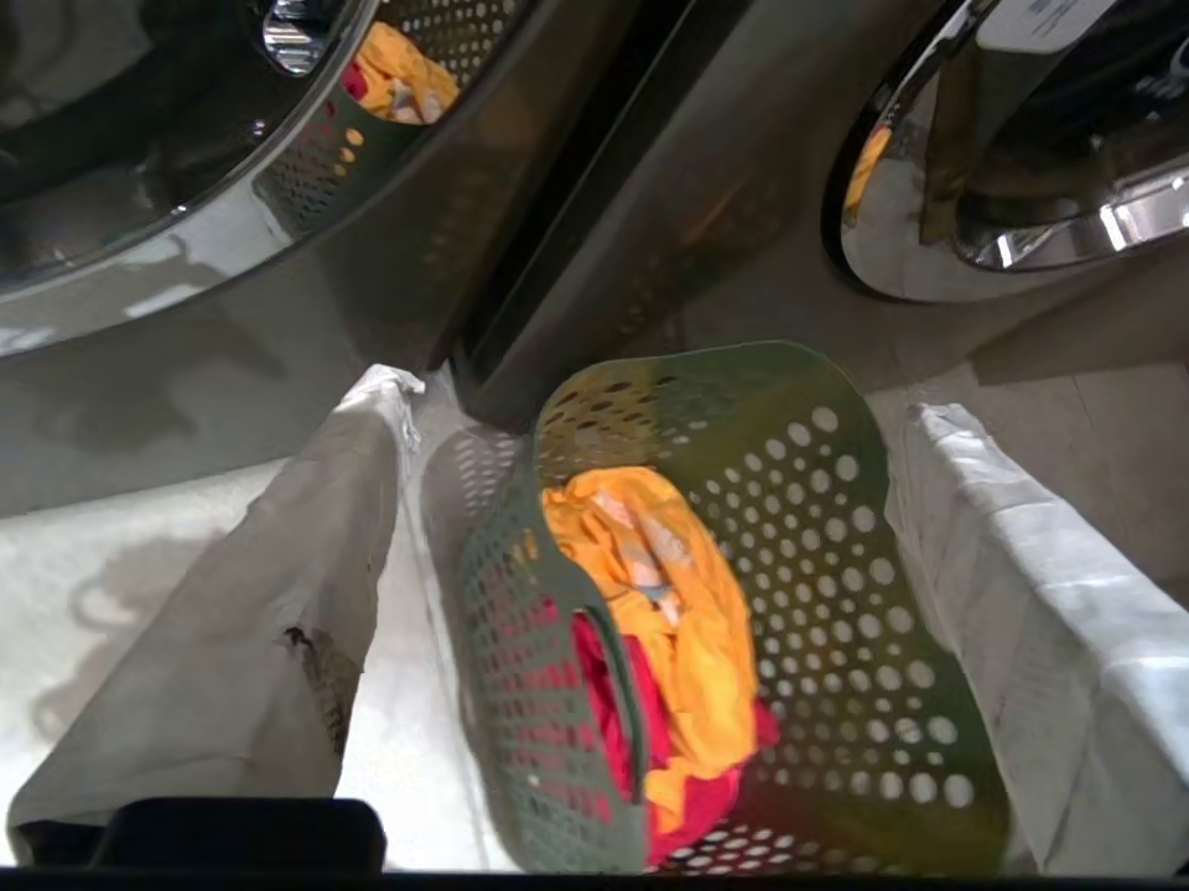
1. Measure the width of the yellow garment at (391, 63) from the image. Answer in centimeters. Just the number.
3.1
